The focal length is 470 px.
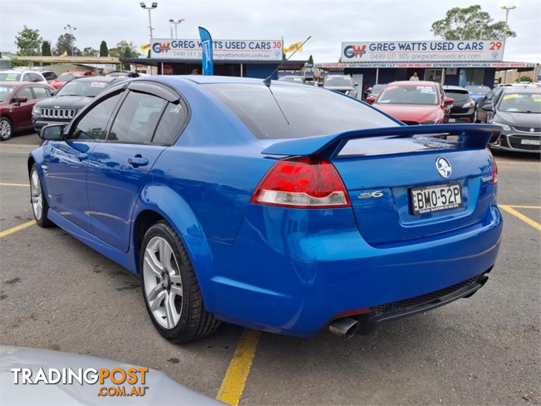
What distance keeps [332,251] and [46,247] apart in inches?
132

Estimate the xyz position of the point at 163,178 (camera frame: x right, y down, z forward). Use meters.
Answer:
(-0.62, -0.14, 2.70)

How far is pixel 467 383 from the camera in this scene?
2451mm

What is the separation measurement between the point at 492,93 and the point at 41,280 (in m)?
15.1

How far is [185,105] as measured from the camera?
2875 mm

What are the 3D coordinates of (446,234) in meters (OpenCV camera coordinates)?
(0.92, 0.16, 2.46)

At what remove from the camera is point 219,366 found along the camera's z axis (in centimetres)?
258

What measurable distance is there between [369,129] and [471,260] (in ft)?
3.30

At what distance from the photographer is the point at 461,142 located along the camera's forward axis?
110 inches

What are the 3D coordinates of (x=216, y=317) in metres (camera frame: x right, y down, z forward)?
(-0.28, 0.60, 2.46)

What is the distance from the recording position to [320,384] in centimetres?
243

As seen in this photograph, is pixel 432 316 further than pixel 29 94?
No

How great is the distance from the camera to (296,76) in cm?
2967

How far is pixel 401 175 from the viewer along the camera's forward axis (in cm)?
228

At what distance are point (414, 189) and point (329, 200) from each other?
496mm

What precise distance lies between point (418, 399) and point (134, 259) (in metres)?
1.92

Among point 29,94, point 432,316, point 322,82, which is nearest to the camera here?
point 432,316

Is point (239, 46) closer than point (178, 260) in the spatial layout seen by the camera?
No

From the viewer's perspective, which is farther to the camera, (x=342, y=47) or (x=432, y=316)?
(x=342, y=47)

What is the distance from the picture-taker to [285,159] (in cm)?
218

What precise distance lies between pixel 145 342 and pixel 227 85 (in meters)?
1.71

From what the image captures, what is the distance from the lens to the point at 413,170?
233 cm

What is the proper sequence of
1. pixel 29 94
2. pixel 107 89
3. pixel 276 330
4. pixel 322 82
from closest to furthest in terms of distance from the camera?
pixel 276 330 → pixel 107 89 → pixel 29 94 → pixel 322 82
